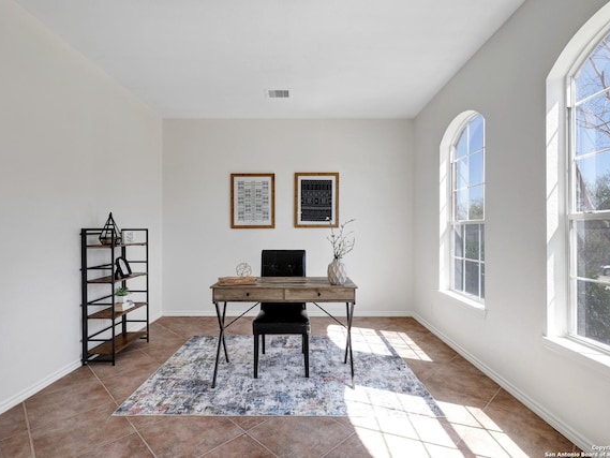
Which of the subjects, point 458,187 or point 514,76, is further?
point 458,187

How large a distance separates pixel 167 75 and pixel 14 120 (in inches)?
58.2

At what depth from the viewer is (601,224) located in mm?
1840

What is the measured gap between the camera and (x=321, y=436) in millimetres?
1859

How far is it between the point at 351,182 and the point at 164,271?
2980 millimetres

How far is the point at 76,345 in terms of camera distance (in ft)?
8.91

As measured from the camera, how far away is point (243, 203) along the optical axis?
4422mm

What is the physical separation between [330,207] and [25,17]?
11.6ft

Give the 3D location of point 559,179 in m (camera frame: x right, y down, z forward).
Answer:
(1.64, -0.32, 2.07)

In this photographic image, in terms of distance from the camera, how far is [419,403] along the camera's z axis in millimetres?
2224

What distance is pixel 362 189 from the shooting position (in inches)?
176

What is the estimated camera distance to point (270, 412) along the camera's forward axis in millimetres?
2073

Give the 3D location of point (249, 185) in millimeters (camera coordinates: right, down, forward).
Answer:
(-808, -632, 4414)

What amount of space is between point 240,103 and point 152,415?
11.1 feet

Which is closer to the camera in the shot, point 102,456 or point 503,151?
point 102,456

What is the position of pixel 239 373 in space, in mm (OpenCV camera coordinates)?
(-562, 1233, 2618)

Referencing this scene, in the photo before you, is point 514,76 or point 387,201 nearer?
point 514,76

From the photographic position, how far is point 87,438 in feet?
5.90

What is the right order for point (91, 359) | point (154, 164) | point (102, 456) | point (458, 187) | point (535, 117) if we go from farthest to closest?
point (154, 164)
point (458, 187)
point (91, 359)
point (535, 117)
point (102, 456)

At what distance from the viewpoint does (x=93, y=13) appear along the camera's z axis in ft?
7.36

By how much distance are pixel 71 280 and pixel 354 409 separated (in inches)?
101

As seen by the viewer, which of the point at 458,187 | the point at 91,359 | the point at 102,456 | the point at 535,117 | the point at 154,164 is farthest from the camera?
the point at 154,164

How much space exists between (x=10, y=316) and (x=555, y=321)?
3695mm
